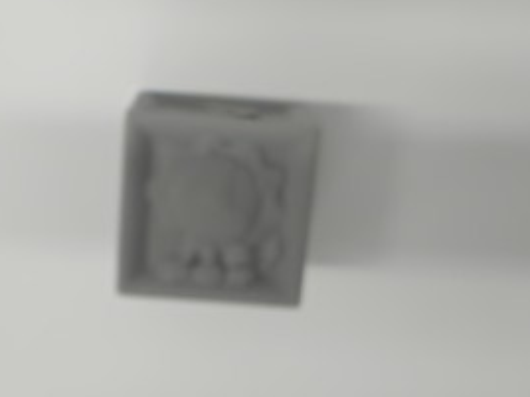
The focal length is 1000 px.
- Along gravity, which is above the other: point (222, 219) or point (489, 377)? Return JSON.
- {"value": "point (222, 219)"}
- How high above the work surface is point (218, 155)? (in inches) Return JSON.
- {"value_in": 2.0}
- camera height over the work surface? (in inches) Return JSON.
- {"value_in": 13.0}
